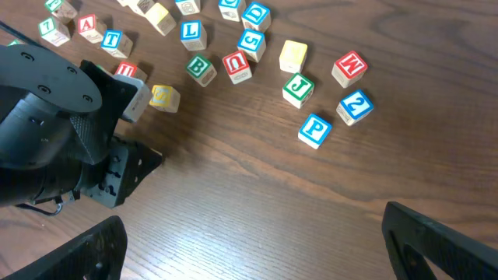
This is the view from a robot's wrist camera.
To move the yellow-faced cube at (292, 55) onto the spot of the blank yellow cube at (158, 15) by the shortest path, which way does it go in the image, left or right?
Answer:
left
Which way should a virtual pan shift the view, right or left, so that the blank yellow cube at (158, 15) drifts toward the edge?
Answer:
right
